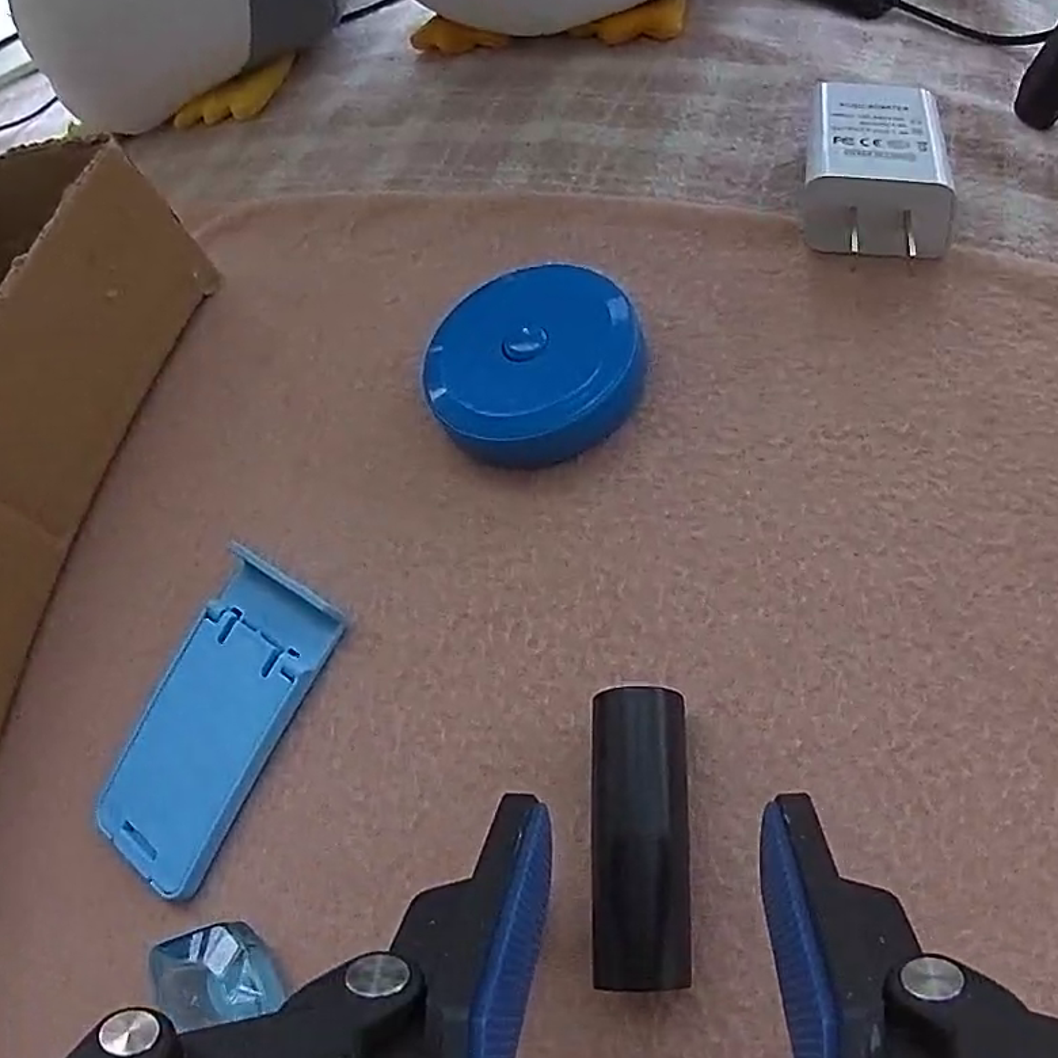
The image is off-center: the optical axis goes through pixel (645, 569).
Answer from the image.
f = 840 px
Prompt: position of the black cylinder wrt camera, x right, y down, z forward, units m?
Response: -0.002, 0.038, 0.132

Prompt: Tell me the coordinates of the blue round disc in the camera's frame of reference, where the axes are x right, y down, z forward, in m.
Response: -0.025, -0.051, 0.172

Prompt: Give the position of the white charger in the camera frame (x right, y down, z forward), in m.
Response: 0.050, -0.097, 0.166

